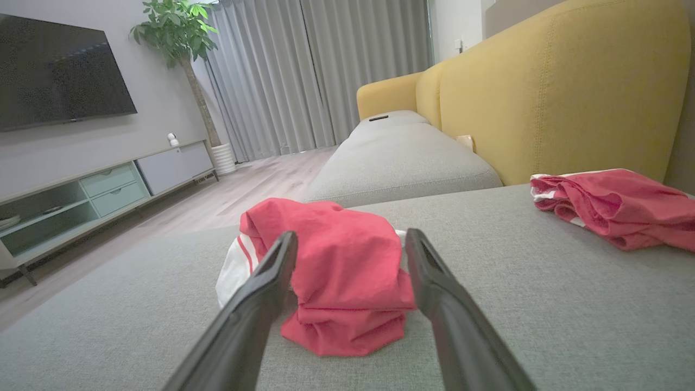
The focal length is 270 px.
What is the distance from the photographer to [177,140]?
10.080 ft

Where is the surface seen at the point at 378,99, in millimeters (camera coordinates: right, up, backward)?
(320, 1245, -2824)

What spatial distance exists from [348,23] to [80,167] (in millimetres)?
3218

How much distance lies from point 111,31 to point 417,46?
3.27 meters

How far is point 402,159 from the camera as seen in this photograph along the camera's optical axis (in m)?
0.81

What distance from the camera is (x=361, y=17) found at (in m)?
3.27

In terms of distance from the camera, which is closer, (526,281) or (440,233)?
(526,281)

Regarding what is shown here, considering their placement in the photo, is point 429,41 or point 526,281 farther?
point 429,41

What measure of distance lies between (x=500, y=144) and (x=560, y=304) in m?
0.61

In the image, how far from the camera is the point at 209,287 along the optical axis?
345 mm

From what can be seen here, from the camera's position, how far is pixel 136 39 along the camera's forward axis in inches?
104.23

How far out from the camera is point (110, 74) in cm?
226.0

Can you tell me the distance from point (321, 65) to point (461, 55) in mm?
2858

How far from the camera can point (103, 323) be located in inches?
12.87

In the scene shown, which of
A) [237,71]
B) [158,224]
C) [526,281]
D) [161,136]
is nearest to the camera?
[526,281]

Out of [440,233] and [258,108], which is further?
[258,108]

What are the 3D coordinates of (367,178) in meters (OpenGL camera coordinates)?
(0.056, 0.108, -0.756)

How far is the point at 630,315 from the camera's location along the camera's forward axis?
19.6 centimetres

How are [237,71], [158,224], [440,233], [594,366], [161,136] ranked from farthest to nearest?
1. [237,71]
2. [161,136]
3. [158,224]
4. [440,233]
5. [594,366]

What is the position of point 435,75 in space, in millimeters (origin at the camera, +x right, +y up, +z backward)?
(540, 878, -1639)

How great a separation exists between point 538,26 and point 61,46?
3040 mm

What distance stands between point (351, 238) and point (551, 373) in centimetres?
16.7

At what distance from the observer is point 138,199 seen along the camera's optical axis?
215.6 centimetres
